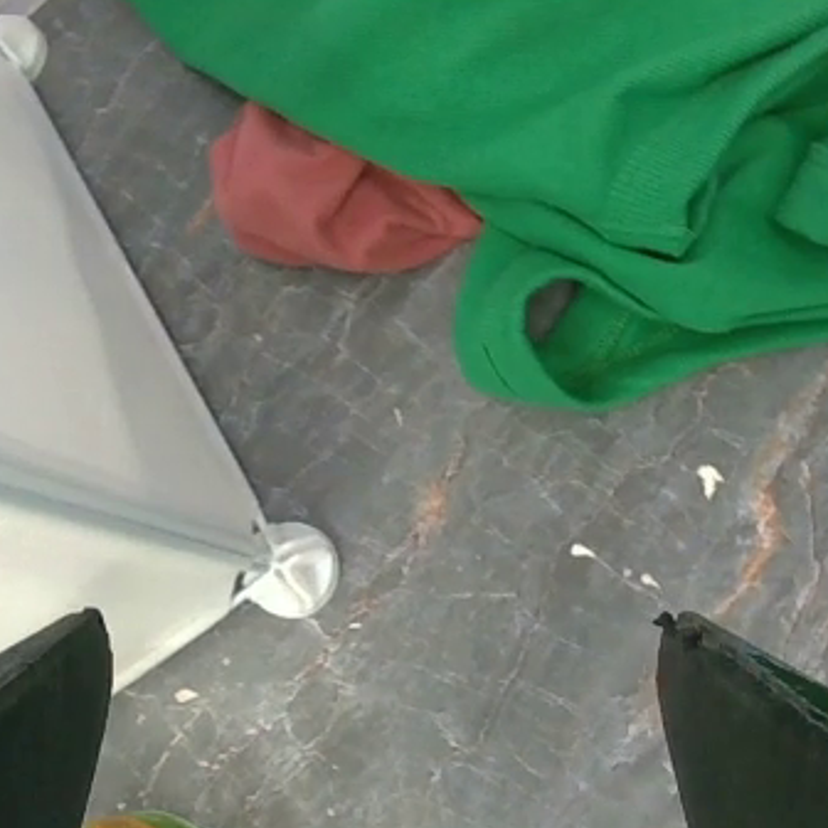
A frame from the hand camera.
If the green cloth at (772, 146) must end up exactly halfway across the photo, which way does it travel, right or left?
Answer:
left
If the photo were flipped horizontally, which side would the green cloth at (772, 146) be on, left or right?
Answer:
left
